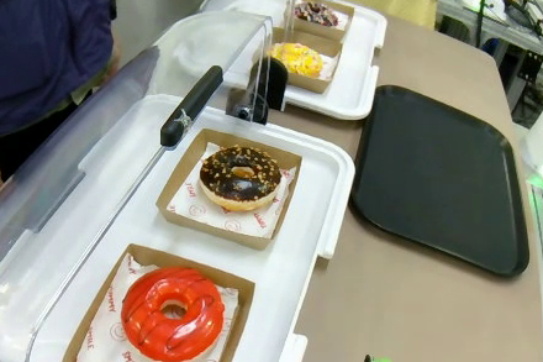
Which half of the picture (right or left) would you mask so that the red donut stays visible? right
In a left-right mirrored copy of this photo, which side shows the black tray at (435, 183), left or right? left
